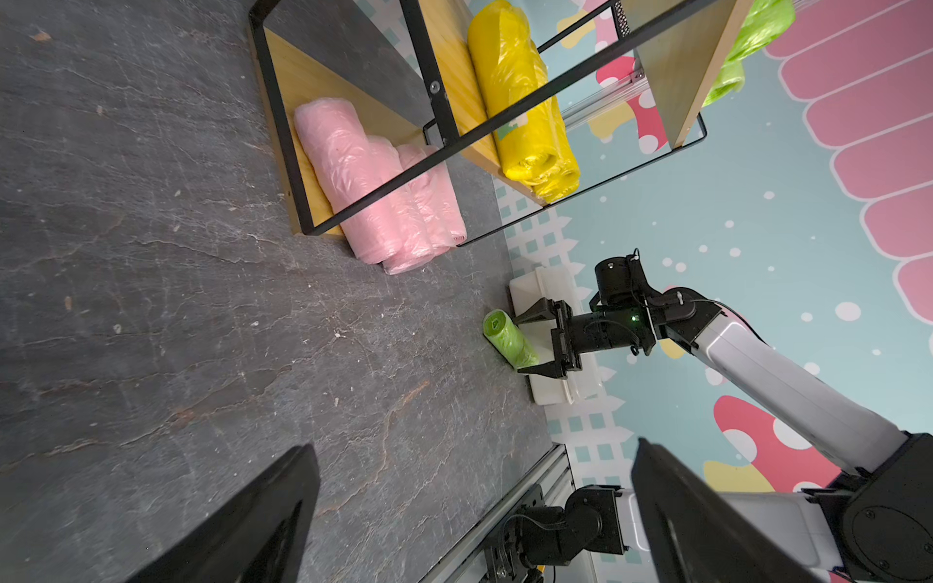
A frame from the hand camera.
[request] From the camera's view, does putting your hand on the left side of the pale pink roll at pixel (332, 134) and pushing move the pale pink roll at pixel (332, 134) toward the yellow trash-bag roll at pixel (507, 61)?
[reply] yes
[request] If I poke the left side of the yellow trash-bag roll at pixel (507, 61), as seen in the image, does it move closer to the pale pink roll at pixel (332, 134)?
[reply] no
